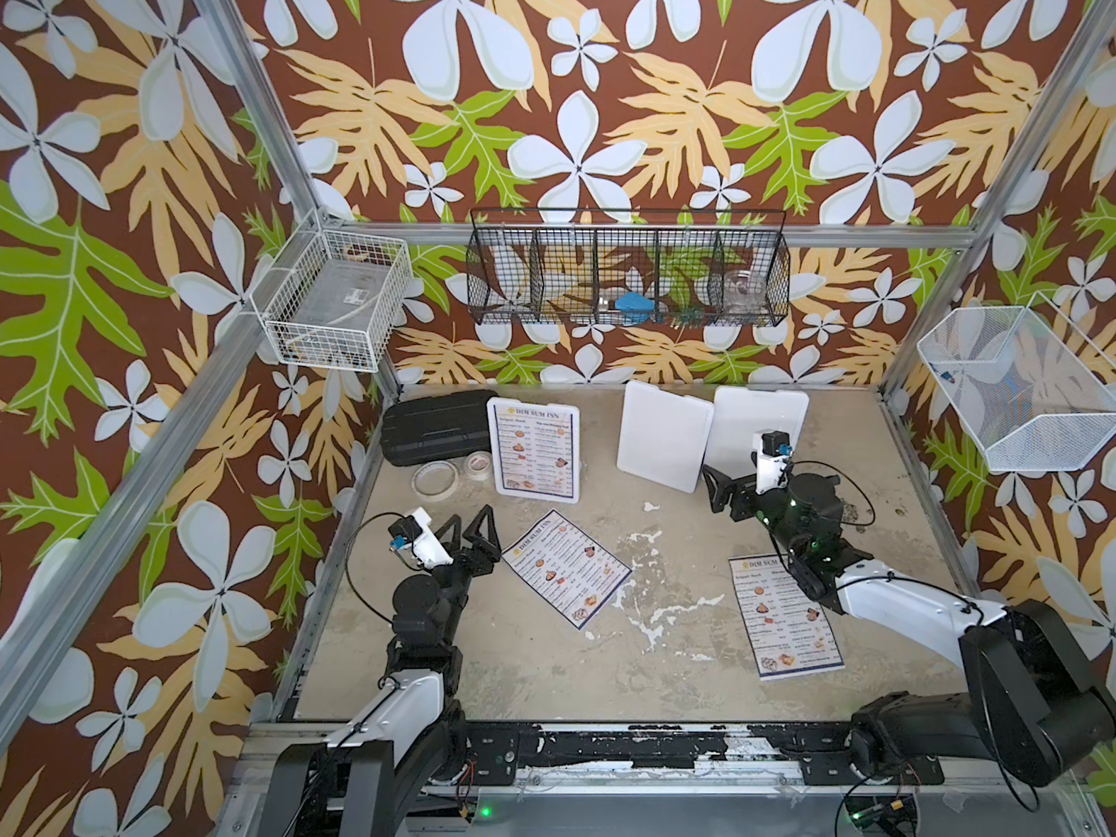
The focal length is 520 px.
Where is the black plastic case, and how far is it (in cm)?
(417, 430), 106.8 cm
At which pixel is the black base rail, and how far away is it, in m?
(488, 754), 0.751 m
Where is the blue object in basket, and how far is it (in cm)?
(634, 307), 95.8 cm
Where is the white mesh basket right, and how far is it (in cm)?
(1029, 391), 84.1 cm
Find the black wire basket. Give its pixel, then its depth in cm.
(559, 265), 101.1 cm
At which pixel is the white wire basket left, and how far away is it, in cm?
(332, 298), 86.3 cm
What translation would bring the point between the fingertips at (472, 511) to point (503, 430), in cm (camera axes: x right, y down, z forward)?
2.3, -13.1, 12.5
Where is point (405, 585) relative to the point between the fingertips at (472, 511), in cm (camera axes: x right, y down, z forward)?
-3.5, 6.8, -18.0
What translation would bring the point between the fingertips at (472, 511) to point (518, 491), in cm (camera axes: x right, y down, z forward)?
3.7, -1.2, 20.0
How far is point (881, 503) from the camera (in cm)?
103.6
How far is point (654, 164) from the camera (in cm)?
86.7
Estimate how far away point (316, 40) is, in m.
0.73
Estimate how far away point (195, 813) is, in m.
0.66
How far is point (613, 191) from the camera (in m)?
0.91
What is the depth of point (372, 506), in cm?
103.3
